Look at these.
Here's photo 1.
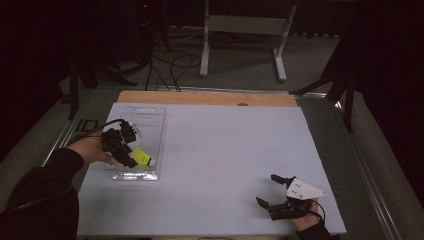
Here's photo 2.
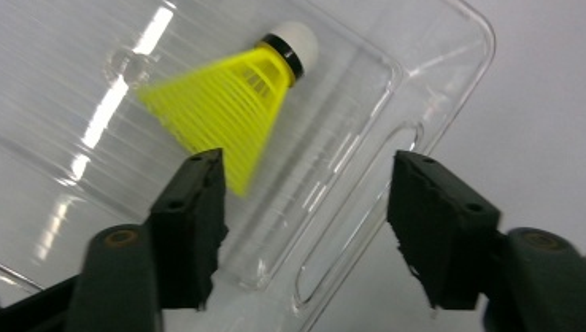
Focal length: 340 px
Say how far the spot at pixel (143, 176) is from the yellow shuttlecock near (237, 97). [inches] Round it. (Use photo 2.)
3 inches
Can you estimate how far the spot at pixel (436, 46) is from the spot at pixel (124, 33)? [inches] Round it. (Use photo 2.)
6 inches
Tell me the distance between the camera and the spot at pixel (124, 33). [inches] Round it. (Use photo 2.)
7 inches
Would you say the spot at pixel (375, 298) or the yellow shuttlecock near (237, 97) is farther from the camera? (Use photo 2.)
the spot at pixel (375, 298)
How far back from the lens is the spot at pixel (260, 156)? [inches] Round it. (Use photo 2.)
7 inches
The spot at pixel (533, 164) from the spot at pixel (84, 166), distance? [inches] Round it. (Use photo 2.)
10 inches
